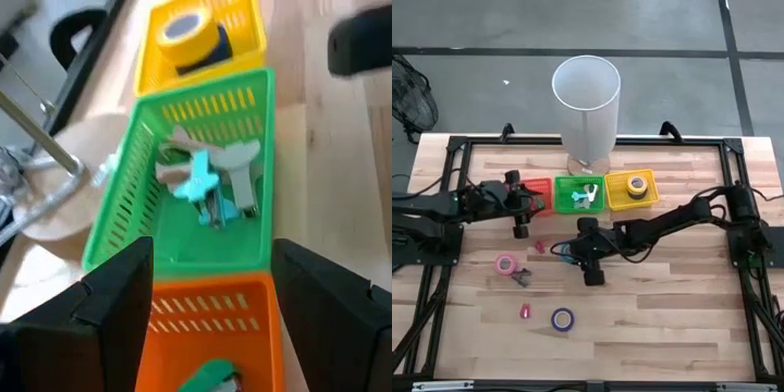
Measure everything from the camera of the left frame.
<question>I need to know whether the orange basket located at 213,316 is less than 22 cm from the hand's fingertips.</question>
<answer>yes</answer>
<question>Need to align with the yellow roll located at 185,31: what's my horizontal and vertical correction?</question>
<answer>Before approaching the yellow roll located at 185,31, the arm must first move 0.8 cm to the left and 9.1 cm up.</answer>
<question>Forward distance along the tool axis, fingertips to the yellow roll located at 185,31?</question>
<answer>Measured along the approach axis, the fingertips are short of the yellow roll located at 185,31 by 27.1 cm.</answer>
